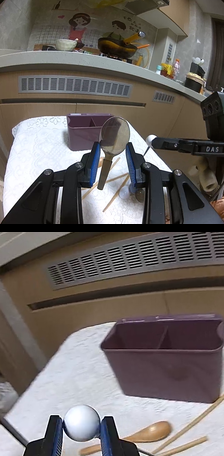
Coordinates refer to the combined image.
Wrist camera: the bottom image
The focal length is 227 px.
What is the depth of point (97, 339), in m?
0.585
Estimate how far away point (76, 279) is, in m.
0.551
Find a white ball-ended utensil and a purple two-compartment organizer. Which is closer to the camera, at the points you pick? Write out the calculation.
White ball-ended utensil: pixel (82, 423), depth ≈ 11.4 cm
Purple two-compartment organizer: pixel (167, 371), depth ≈ 31.1 cm
Comparison: 11.4 < 31.1
Closer: white ball-ended utensil
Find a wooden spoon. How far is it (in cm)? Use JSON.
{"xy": [151, 431], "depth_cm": 30.4}
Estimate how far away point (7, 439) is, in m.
0.433
